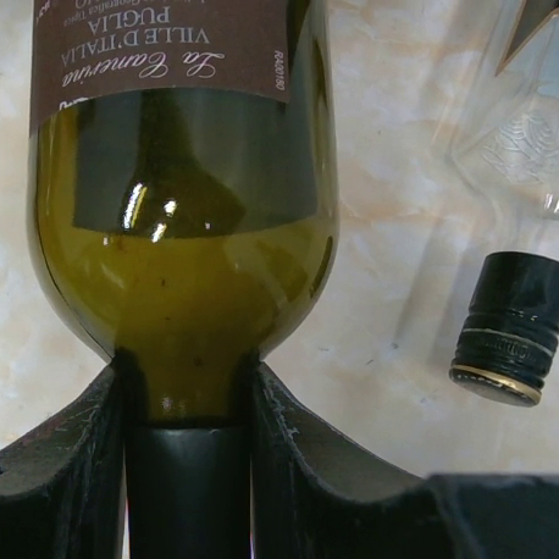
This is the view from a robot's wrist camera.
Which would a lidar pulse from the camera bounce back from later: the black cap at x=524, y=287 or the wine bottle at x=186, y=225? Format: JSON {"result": "the black cap"}
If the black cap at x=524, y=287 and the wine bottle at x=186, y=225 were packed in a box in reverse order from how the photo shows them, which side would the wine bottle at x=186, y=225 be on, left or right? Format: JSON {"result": "right"}
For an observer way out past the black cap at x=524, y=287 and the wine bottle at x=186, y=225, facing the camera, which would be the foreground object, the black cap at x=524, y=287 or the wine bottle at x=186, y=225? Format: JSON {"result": "the black cap"}
